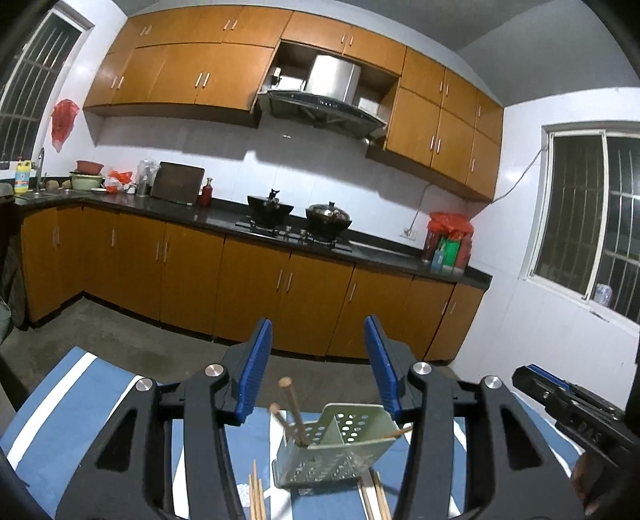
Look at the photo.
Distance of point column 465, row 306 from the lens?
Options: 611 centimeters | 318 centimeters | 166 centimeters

166 centimeters

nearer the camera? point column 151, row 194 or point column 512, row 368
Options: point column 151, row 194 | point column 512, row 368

point column 512, row 368

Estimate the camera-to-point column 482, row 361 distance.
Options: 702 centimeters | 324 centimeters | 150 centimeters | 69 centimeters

150 centimeters

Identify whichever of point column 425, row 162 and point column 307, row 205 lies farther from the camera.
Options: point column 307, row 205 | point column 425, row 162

point column 307, row 205

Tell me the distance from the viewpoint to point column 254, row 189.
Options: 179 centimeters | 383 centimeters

179 centimeters

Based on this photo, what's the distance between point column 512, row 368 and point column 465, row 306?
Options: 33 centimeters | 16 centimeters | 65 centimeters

65 centimeters

